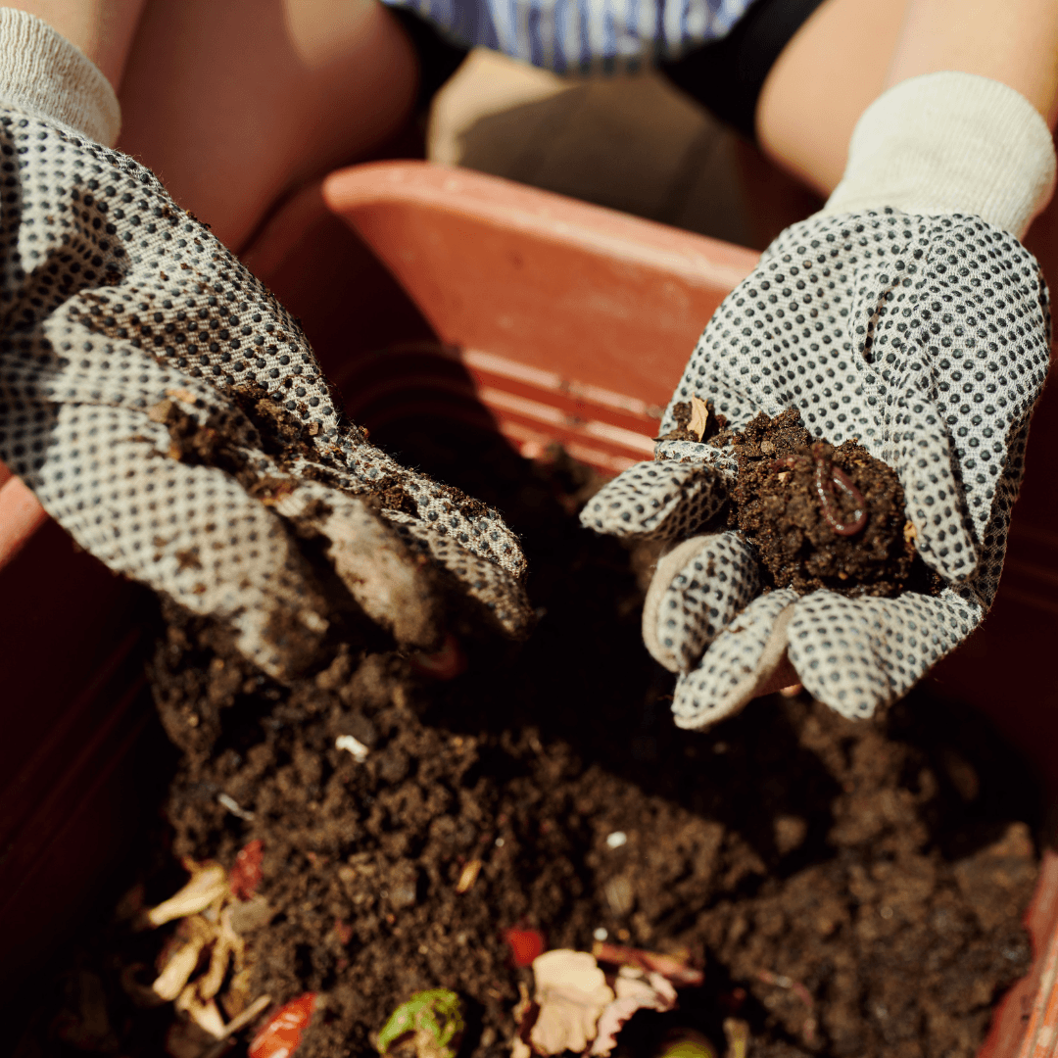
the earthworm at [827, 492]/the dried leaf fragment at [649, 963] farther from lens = dried leaf fragment
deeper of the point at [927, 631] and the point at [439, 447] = point at [439, 447]
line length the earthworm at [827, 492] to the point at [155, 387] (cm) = 15.4
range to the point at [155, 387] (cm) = 21.7
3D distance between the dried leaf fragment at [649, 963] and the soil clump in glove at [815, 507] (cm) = 17.4
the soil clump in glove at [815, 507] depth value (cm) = 23.2
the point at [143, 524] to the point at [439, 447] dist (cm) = 19.7
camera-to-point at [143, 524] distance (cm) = 20.6
